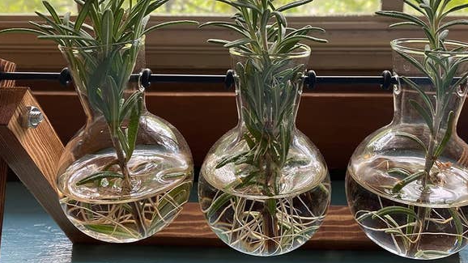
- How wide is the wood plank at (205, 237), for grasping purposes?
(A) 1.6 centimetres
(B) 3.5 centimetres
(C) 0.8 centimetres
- B
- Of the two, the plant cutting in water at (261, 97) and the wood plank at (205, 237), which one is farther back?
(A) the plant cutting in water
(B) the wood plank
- B
